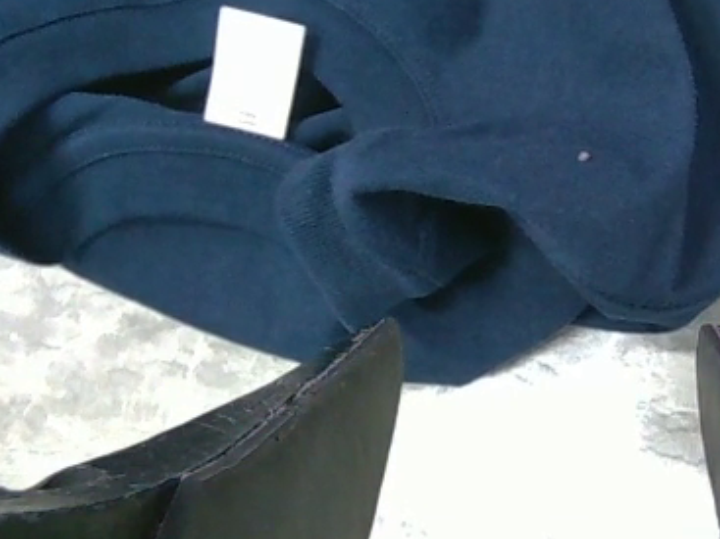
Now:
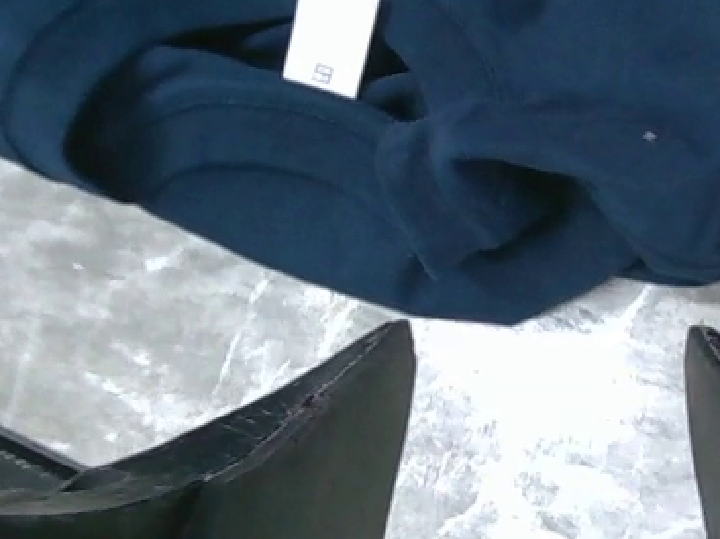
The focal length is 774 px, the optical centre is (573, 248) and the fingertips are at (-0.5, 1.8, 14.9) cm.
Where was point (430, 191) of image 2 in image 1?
[339, 231]
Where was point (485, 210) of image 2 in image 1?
[402, 251]
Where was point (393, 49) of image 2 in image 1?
[323, 85]
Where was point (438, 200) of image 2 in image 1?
[348, 242]
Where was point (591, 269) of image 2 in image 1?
[542, 317]
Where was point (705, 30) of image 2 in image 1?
[646, 35]
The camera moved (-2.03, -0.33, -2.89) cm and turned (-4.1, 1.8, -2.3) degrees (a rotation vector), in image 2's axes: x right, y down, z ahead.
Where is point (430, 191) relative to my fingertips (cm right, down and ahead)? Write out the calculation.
In image 1: (339, 231)
Lens distortion: small
Without the rotation = (339, 231) rotated by (4.1, -1.8, 2.3) degrees = (313, 165)
Disparity in x = 313 − 430 = -117 px
Pixels from centre = 313 − 573 = -260 px
Depth = (focal length × move right − pixels from centre × move ahead) ÷ disparity = (774 × (-2.03) − (-260) × (-2.89)) ÷ (-117) = (-1571.22 − 751.4) ÷ (-117) = -2322.62 ÷ (-117) = 19.9 cm
Right of the camera = (x − centre x) × depth ÷ focal length = (430 − 573) × 19.9 ÷ 774 = -3.7 cm
Down from the camera = (y − centre y) × depth ÷ focal length = (191 − 248) × 19.9 ÷ 774 = -1.5 cm
Offset = (right, down, depth) − fingertips = (-3.7, -1.5, 19.9) − (-0.5, 1.8, 14.9) = (-3.2, -3.3, 5.0) cm
Between the fingers? no
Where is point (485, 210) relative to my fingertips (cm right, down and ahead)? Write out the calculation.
In image 1: (402, 251)
Lens distortion: small
Without the rotation = (402, 251) rotated by (4.1, -1.8, 2.3) degrees = (377, 188)
Disparity in x = 377 − 485 = -108 px
Pixels from centre = 377 − 573 = -196 px
Depth = (focal length × move right − pixels from centre × move ahead) ÷ disparity = (774 × (-2.03) − (-196) × (-2.89)) ÷ (-108) = (-1571.22 − 566.44) ÷ (-108) = -2137.66 ÷ (-108) = 19.8 cm
Right of the camera = (x − centre x) × depth ÷ focal length = (485 − 573) × 19.8 ÷ 774 = -2.3 cm
Down from the camera = (y − centre y) × depth ÷ focal length = (210 − 248) × 19.8 ÷ 774 = -1.0 cm
Offset = (right, down, depth) − fingertips = (-2.3, -1.0, 19.8) − (-0.5, 1.8, 14.9) = (-1.8, -2.8, 4.9) cm
Between the fingers? no
